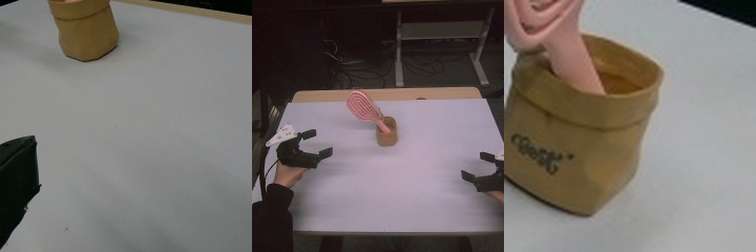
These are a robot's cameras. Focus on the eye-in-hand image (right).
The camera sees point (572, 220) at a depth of 29.7 cm.
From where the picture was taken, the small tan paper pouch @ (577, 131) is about 27.3 cm away.
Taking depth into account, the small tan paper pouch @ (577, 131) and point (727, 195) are 12.5 cm apart.
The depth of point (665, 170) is 36.1 cm.
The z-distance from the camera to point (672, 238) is 30.7 cm.
